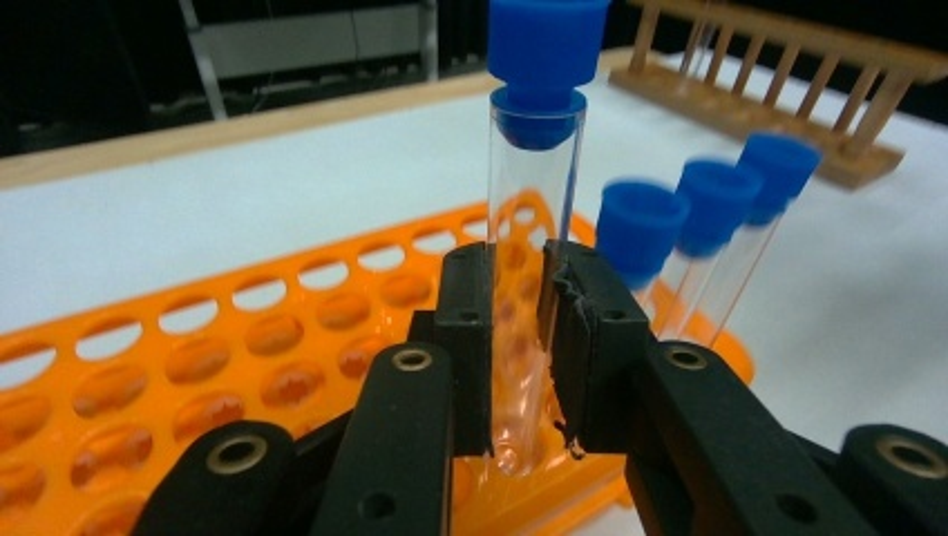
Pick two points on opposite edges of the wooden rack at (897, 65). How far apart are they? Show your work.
Actual size ≈ 21.5 cm
Edge pixels: (634, 55), (886, 118)
Apparent size = √((886 - 634)² + (118 - 55)²) = 260 px
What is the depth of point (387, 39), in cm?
171.6
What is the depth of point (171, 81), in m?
1.817
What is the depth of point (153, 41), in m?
1.711
